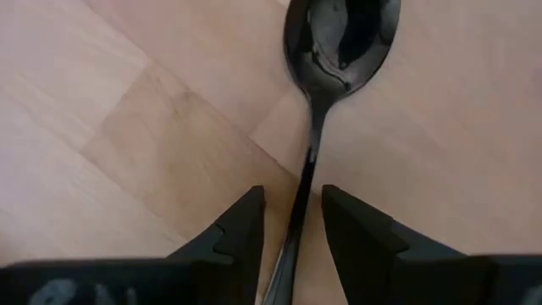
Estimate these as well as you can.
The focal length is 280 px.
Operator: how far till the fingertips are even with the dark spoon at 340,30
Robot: About 1.3 cm, forward only.
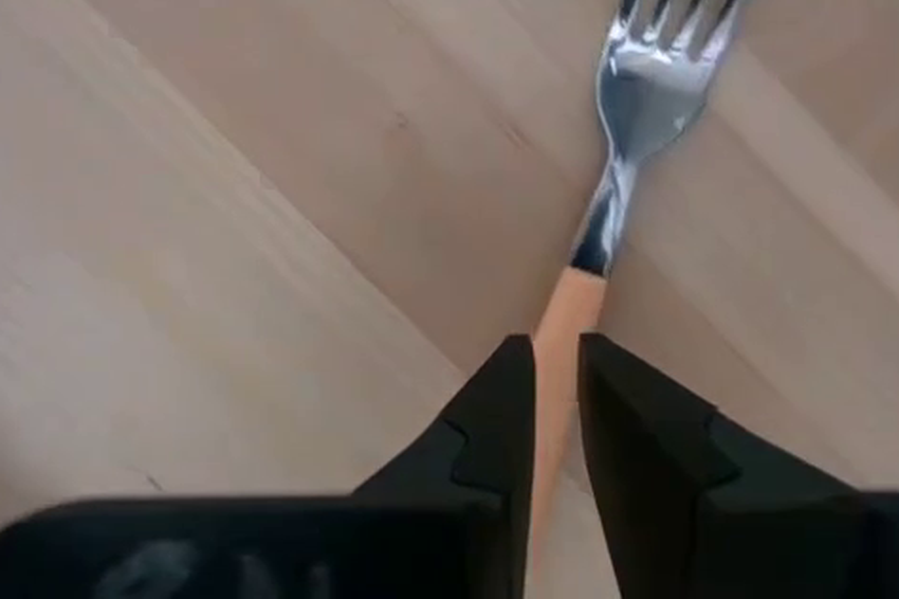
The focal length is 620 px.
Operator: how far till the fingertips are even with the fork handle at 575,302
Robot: About 2.1 cm, forward only.
